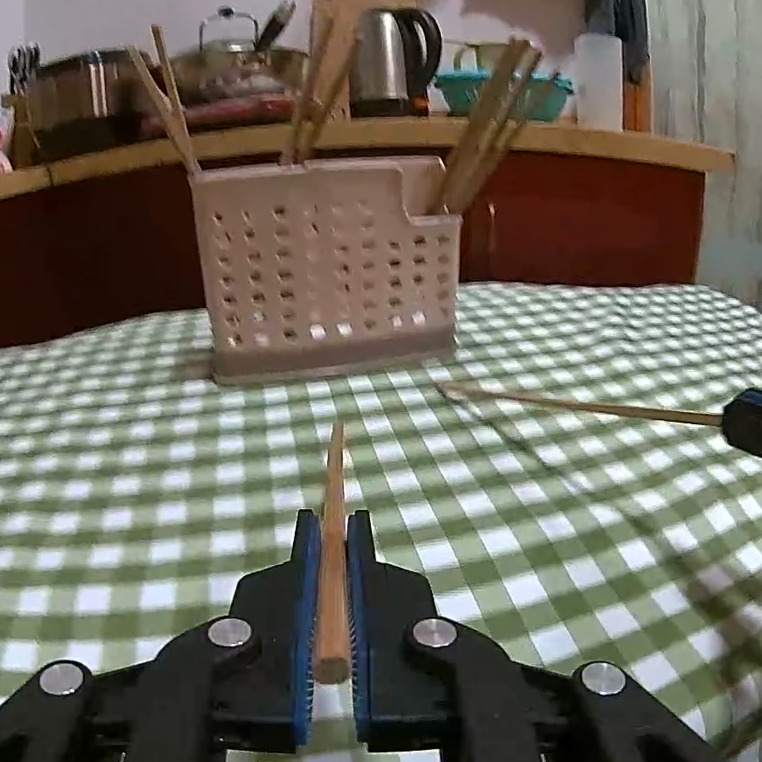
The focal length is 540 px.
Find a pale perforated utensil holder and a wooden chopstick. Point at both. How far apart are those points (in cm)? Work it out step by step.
Pale perforated utensil holder: pixel (322, 278), depth ≈ 35.1 cm
Wooden chopstick: pixel (448, 388), depth ≈ 35.2 cm
Difference in the image plane ≈ 11.1 cm
Depth difference = 35.2 - 35.1 = 0.1 cm
Total distance = √(difference in the image plane² + depth difference²) = √(11.1² + 0.1²) = 11.1 cm
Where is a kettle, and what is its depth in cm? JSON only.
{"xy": [394, 41], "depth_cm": 80.0}
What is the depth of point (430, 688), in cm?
6.5
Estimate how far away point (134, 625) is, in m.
0.18
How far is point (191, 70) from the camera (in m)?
0.86
